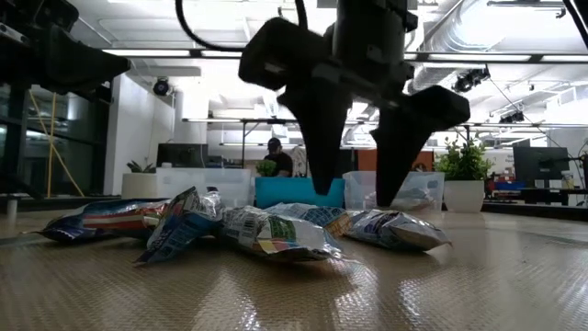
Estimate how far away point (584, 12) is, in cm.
35.5
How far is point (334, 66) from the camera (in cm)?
19.7
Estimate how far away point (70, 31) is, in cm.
38.8
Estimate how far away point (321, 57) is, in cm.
18.0
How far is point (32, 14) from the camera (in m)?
0.330
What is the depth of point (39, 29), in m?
0.313
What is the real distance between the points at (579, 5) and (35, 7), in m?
0.625
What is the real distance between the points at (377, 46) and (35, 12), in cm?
37.6
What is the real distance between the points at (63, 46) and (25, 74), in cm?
5.0
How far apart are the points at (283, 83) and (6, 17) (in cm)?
33.4
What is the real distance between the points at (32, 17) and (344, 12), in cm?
34.6
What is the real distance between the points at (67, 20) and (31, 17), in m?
0.044
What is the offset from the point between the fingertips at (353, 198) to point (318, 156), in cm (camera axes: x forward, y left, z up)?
-1.8, 2.8, 3.0
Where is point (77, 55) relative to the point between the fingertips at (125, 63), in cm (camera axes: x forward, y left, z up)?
-1.3, 4.6, 0.5
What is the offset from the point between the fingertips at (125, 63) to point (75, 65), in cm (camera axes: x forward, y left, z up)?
-1.5, 4.6, -0.7
